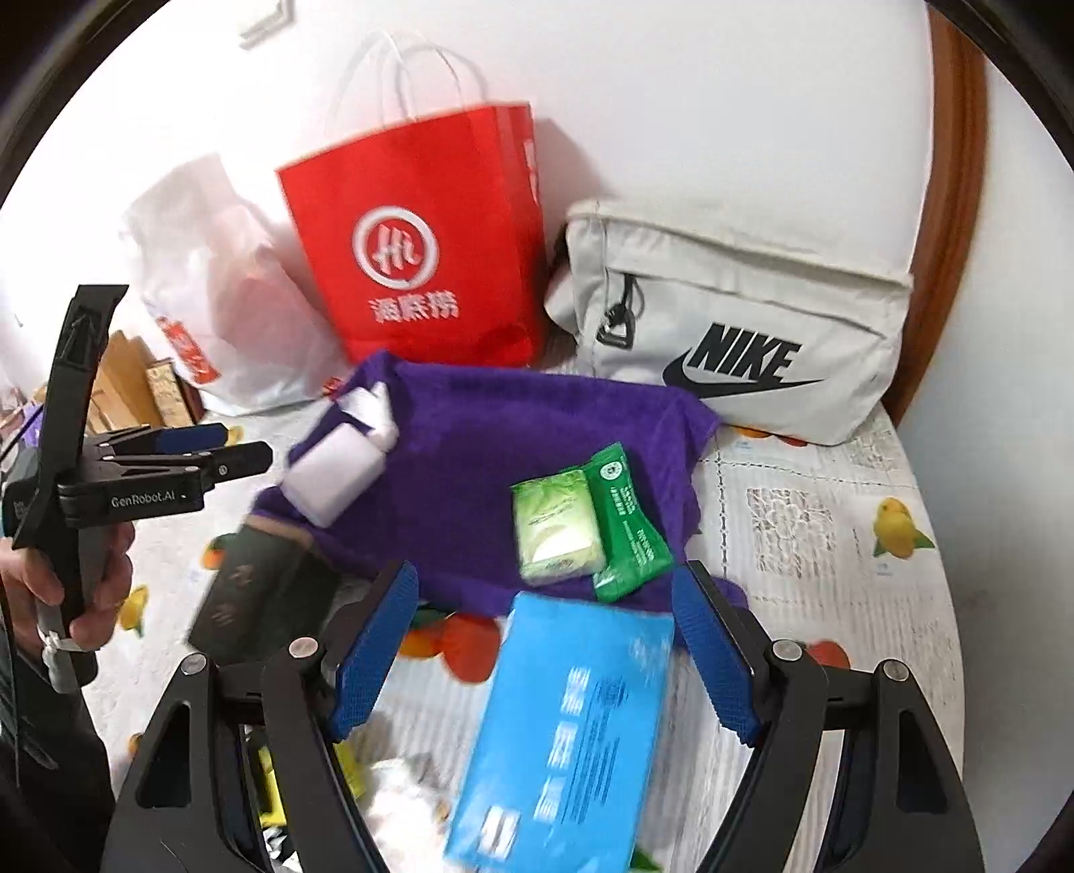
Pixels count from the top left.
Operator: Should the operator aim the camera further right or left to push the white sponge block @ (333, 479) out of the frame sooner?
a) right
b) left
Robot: a
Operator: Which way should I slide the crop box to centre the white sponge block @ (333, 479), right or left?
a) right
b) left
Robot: b
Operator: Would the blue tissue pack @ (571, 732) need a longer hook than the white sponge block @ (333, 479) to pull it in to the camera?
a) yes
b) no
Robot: b
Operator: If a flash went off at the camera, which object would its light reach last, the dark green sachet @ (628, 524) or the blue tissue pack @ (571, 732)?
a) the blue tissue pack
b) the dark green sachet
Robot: b
